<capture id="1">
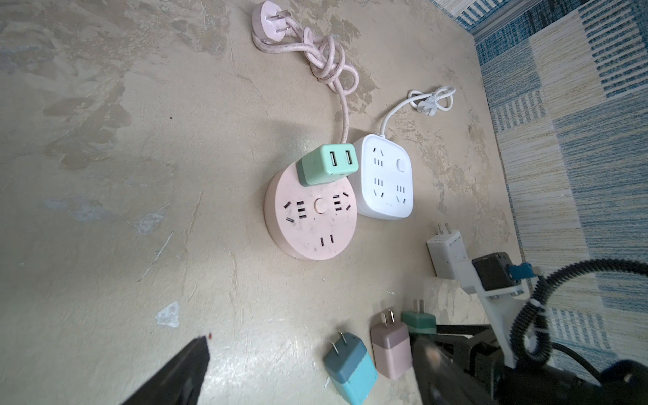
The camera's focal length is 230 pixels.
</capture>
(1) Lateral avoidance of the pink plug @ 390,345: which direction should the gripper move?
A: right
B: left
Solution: B
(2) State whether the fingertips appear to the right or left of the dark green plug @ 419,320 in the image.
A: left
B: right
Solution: A
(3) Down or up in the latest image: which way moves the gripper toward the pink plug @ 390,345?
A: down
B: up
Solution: A
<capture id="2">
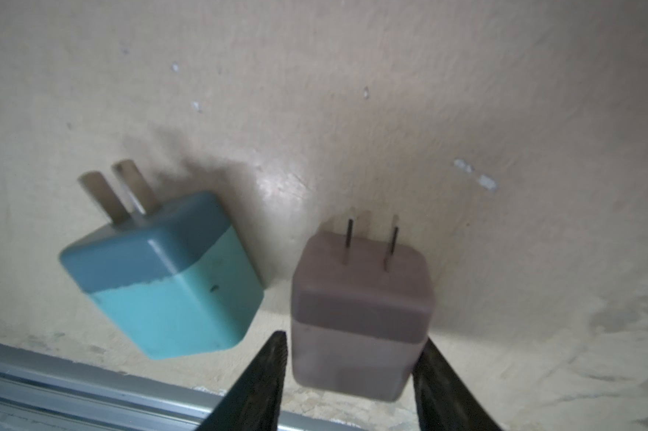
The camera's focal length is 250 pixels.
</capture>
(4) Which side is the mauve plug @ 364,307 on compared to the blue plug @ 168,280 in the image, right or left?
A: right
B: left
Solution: A
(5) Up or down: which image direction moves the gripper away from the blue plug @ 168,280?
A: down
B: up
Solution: A
